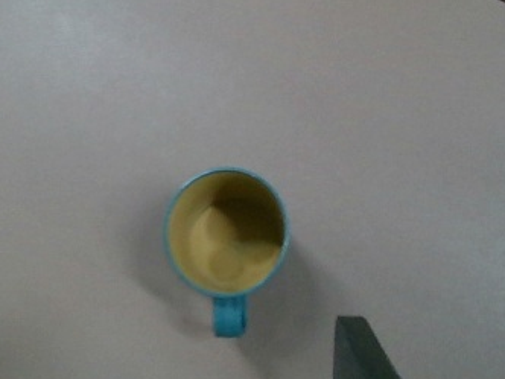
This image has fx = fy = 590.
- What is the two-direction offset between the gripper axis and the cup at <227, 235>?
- Move the gripper 1.2 inches to the right and 1.9 inches down.
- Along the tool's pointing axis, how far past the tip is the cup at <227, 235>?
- The cup at <227, 235>: 11.2 inches.
